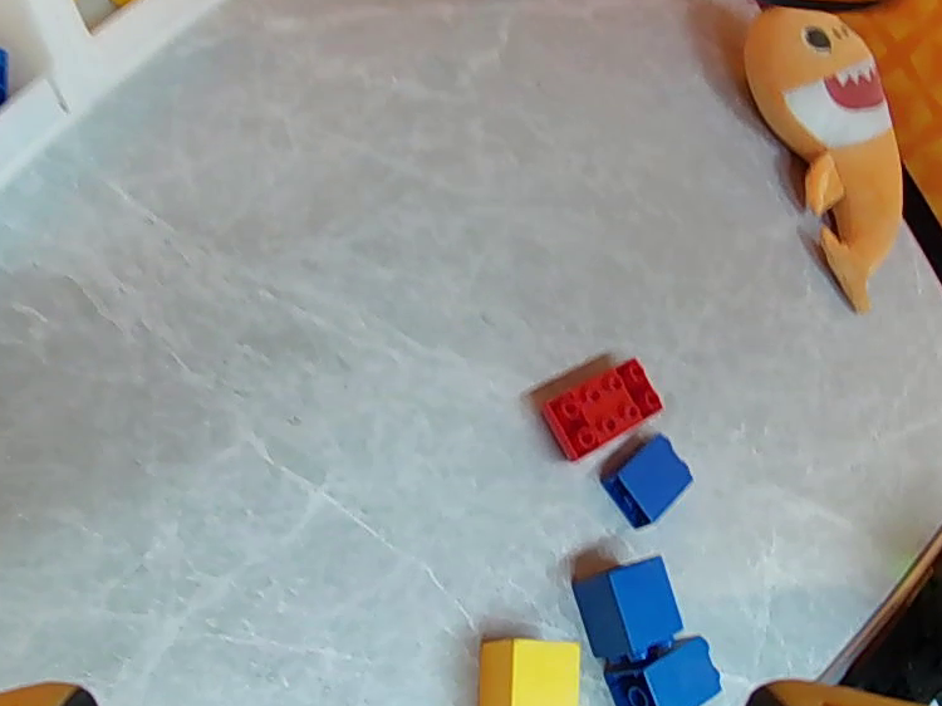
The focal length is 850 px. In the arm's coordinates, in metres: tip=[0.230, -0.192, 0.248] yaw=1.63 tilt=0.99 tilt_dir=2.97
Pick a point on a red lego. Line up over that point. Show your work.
Red lego: at (619, 397)
Where the gripper would land: (156, 695)
Error right in the picture ≈ 0.210 m
Error up in the picture ≈ 0.141 m
Picture right, in the arm's axes = (cos(yaw), sin(yaw)) = (cos(1.63), sin(1.63)) = (-0.059, 0.998)
Picture up, in the arm's axes = (-sin(yaw), cos(yaw)) = (-0.998, -0.059)
Move = error right × picture right + error up × picture up = 0.210 × (-0.059, 0.998) + 0.141 × (-0.998, -0.059) = (-0.153, 0.201) m
New position = tip + move = (0.230, -0.192) + (-0.153, 0.201) = (0.077, 0.009) m
Distance to move = √((-0.153)² + 0.201²) = 0.253 m
Lined up before the move (within 0.02 m)? 0.253 ≥ 0.02, so no
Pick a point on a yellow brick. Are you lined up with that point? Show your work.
Yellow brick: at (530, 678)
Where the gripper would land: (156, 695)
Error right in the picture ≈ 0.145 m
Error up in the picture ≈ 0.007 m
Picture right, in the arm's axes = (cos(yaw), sin(yaw)) = (cos(1.63), sin(1.63)) = (-0.059, 0.998)
Picture up, in the arm's axes = (-sin(yaw), cos(yaw)) = (-0.998, -0.059)
Move = error right × picture right + error up × picture up = 0.145 × (-0.059, 0.998) + 0.007 × (-0.998, -0.059) = (-0.016, 0.144) m
New position = tip + move = (0.230, -0.192) + (-0.016, 0.144) = (0.214, -0.048) m
Distance to move = √((-0.016)² + 0.144²) = 0.145 m
Lined up (within 0.02 m)? 0.145 ≥ 0.02, so no
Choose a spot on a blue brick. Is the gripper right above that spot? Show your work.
Blue brick: at (631, 607)
Where the gripper would land: (156, 695)
Error right in the picture ≈ 0.196 m
Error up in the picture ≈ 0.035 m
Picture right, in the arm's axes = (cos(yaw), sin(yaw)) = (cos(1.63), sin(1.63)) = (-0.059, 0.998)
Picture up, in the arm's axes = (-sin(yaw), cos(yaw)) = (-0.998, -0.059)
Move = error right × picture right + error up × picture up = 0.196 × (-0.059, 0.998) + 0.035 × (-0.998, -0.059) = (-0.046, 0.194) m
New position = tip + move = (0.230, -0.192) + (-0.046, 0.194) = (0.184, 0.002) m
Distance to move = √((-0.046)² + 0.194²) = 0.199 m
Lined up (within 0.02 m)? 0.199 ≥ 0.02, so no
